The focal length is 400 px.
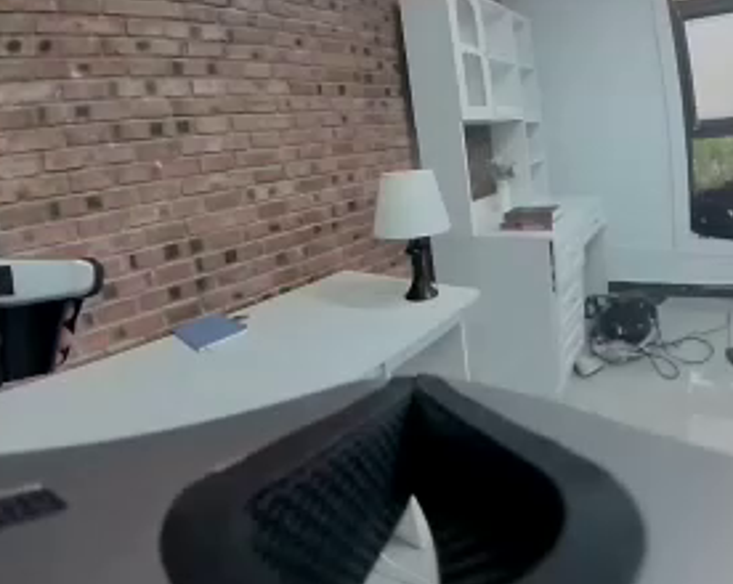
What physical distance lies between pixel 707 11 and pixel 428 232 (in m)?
2.606

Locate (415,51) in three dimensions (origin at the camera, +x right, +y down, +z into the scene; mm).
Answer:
(205, -1060, 1552)

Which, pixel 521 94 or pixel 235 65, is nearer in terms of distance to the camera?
pixel 235 65

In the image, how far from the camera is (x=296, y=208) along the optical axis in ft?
4.640

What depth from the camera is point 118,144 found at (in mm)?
963

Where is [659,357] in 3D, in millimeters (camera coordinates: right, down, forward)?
(1448, 403, 1761)

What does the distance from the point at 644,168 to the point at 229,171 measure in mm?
2416

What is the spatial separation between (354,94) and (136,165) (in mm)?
906

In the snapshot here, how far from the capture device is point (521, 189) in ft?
6.962

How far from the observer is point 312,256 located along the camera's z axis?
149.6cm

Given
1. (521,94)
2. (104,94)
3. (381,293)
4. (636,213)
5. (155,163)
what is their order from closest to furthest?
(104,94)
(155,163)
(381,293)
(521,94)
(636,213)

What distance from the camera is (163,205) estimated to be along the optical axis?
1.089 meters

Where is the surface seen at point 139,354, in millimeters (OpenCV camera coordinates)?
(-604, 187, 1048)

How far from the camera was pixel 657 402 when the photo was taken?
4.891ft

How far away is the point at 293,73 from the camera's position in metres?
1.292

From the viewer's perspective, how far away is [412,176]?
1.012 metres

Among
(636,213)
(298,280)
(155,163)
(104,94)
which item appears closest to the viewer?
(104,94)

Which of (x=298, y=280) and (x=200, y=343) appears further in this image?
(x=298, y=280)

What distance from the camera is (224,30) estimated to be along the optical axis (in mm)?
1078

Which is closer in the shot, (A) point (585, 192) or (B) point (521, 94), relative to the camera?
(B) point (521, 94)

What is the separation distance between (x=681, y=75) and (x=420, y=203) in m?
2.304

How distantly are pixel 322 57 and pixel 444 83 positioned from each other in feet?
1.774

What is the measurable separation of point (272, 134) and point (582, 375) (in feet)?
5.750
